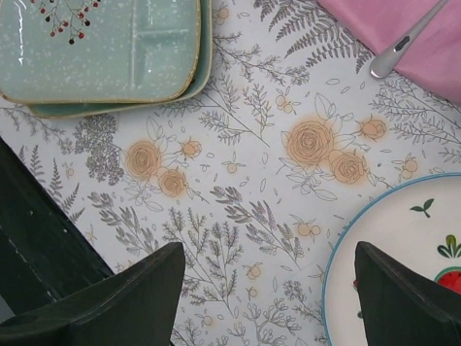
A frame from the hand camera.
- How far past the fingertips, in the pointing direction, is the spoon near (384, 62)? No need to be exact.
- 0.22 m
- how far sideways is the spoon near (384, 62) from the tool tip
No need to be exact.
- Right by 0.10 m
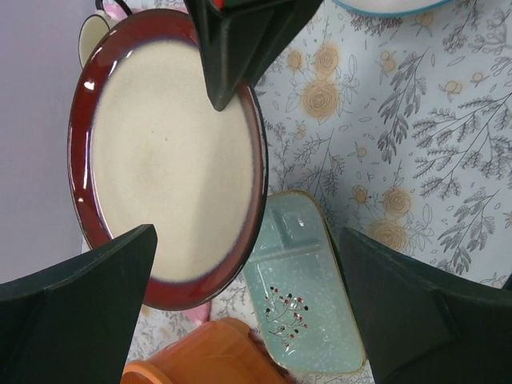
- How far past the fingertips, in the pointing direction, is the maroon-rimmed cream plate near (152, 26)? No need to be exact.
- 0.13 m
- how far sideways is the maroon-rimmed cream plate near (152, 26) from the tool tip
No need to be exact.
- Left by 0.06 m
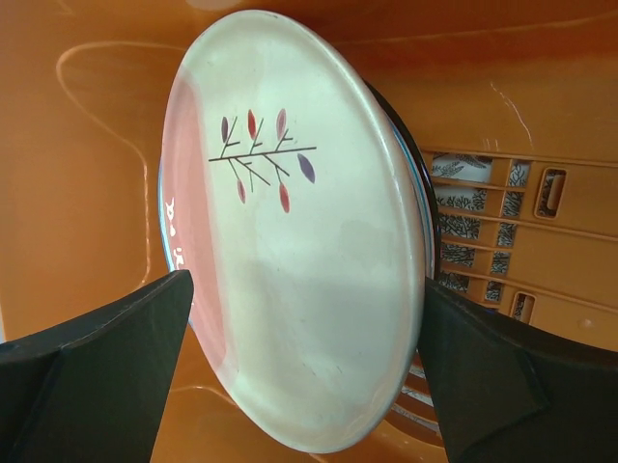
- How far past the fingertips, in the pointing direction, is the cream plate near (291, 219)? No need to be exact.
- 0.04 m
